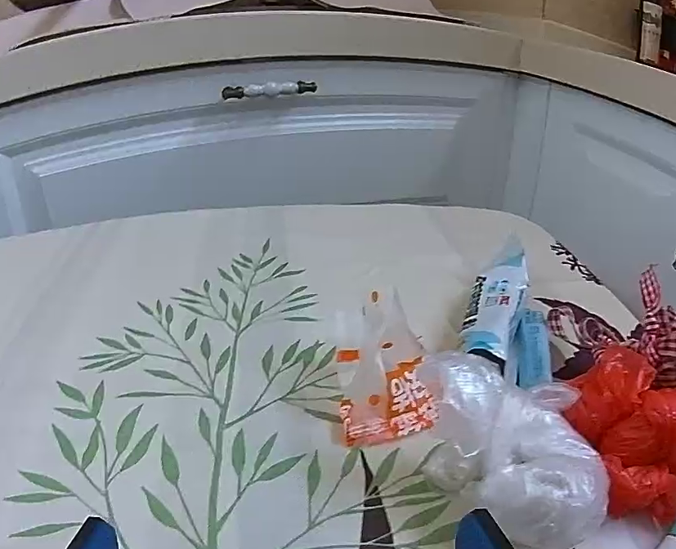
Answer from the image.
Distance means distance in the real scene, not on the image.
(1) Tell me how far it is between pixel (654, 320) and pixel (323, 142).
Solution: Approximately 54.8 cm.
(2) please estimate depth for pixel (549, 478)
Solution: Approximately 14.7 cm.
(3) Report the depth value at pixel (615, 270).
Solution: Approximately 65.2 cm.
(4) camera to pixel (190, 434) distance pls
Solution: Approximately 19.6 cm.
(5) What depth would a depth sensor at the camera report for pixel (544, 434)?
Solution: Approximately 16.1 cm.
